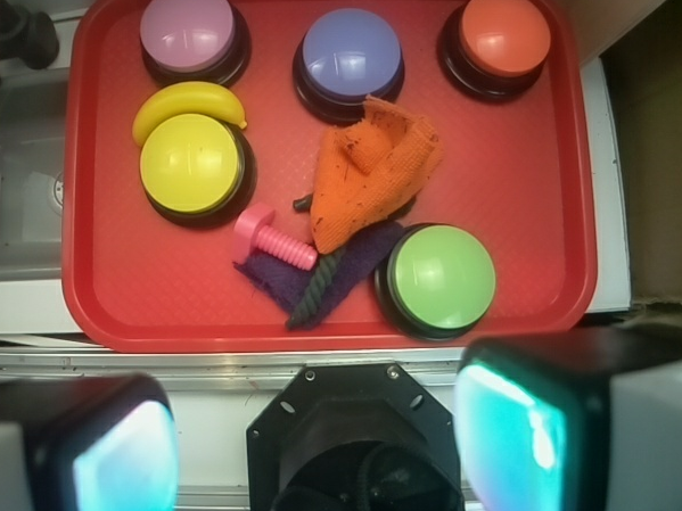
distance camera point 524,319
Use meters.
0.297
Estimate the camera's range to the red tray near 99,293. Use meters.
0.277
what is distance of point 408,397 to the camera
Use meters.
0.267
